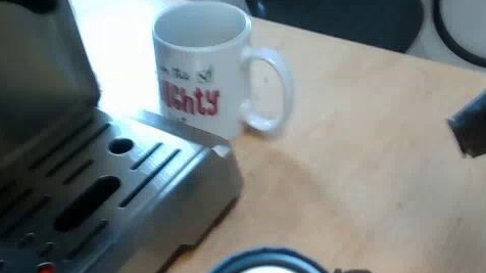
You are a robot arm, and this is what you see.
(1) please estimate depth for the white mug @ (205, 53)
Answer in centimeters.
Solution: 46.7
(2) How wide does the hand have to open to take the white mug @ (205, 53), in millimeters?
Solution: 102
